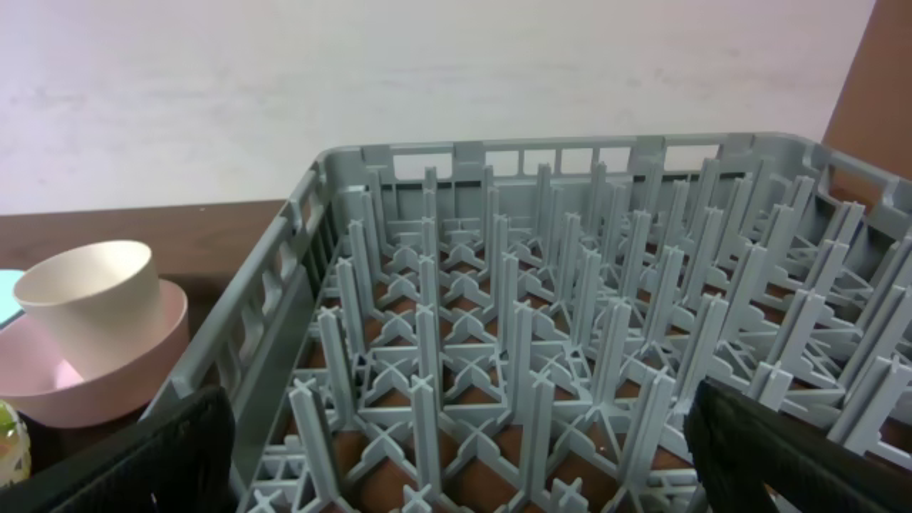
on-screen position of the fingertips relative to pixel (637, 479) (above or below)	above
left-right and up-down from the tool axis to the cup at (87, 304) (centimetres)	left: 22.0; down: 7.0
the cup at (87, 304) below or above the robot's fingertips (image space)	above
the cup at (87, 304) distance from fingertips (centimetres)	28.3
